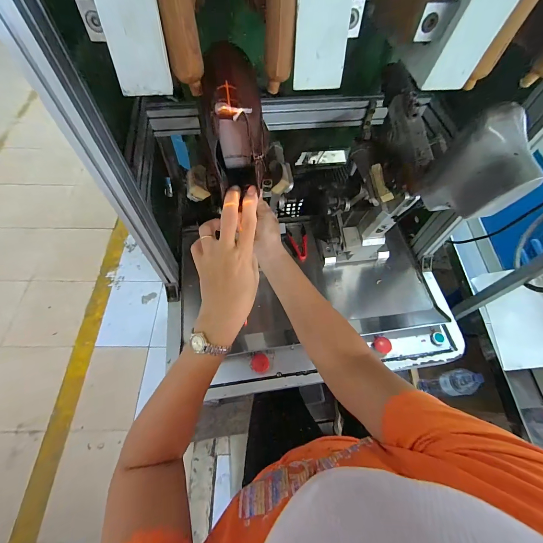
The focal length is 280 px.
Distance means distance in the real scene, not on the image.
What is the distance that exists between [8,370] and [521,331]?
217.7 centimetres

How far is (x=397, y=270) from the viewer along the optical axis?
2.479 feet

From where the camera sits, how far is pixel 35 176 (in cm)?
191.9

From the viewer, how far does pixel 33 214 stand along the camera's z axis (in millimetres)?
1907

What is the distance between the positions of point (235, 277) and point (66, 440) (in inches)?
61.43

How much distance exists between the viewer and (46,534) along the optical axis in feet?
3.816

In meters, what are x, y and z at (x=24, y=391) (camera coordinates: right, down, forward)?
(-1.249, 0.604, 1.403)

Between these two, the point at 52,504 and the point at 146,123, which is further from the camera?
the point at 52,504

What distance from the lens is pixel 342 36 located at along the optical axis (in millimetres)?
237

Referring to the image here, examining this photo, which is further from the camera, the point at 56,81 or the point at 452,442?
the point at 56,81

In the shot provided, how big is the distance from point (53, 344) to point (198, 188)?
1.656 meters

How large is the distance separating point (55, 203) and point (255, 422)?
2143mm

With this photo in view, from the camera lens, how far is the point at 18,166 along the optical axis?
1931mm

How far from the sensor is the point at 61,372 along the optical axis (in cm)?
150.9

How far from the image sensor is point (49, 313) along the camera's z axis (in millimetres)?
1612

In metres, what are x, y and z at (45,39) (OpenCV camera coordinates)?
(-0.224, -0.231, 0.276)

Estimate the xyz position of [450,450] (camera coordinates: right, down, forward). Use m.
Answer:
(0.155, 0.155, 0.241)

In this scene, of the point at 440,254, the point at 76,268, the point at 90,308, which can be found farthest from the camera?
the point at 76,268

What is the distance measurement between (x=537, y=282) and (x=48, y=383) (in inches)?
82.30

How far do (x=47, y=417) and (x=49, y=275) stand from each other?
2.709ft

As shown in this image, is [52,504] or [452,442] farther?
[52,504]

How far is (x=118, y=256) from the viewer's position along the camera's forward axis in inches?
66.09

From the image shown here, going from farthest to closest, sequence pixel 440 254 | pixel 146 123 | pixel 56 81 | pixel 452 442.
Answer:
pixel 440 254, pixel 146 123, pixel 56 81, pixel 452 442
